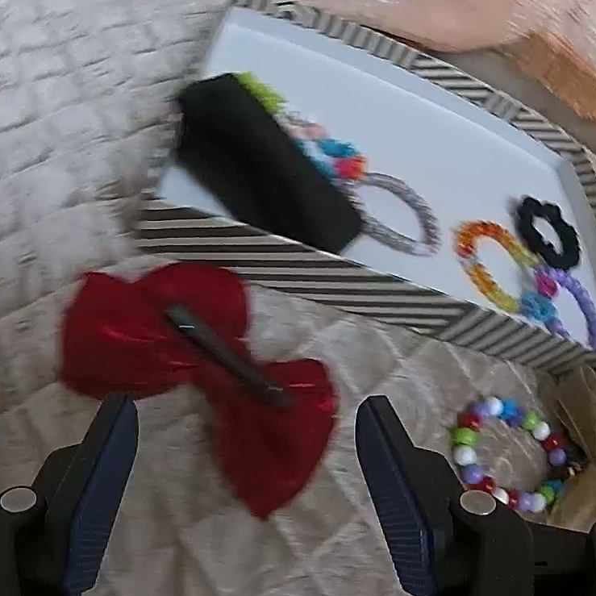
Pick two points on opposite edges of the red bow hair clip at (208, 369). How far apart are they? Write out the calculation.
Physical size ≈ 11.0 cm
Endpoints: (82, 282), (324, 448)
Size in the image = sqrt((324 - 82)^2 + (448 - 282)^2) = 293 px
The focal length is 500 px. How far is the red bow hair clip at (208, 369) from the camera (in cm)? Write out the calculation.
Distance from the camera = focal length * physical size / size in the image = 500 * 11.0 / 293 = 18.8 cm
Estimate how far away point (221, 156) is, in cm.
22.2
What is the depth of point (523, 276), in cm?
28.6
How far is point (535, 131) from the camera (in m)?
0.363
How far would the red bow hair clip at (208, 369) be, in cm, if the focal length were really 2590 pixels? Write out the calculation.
Distance from the camera = focal length * physical size / size in the image = 2590 * 11.0 / 293 = 97.2 cm
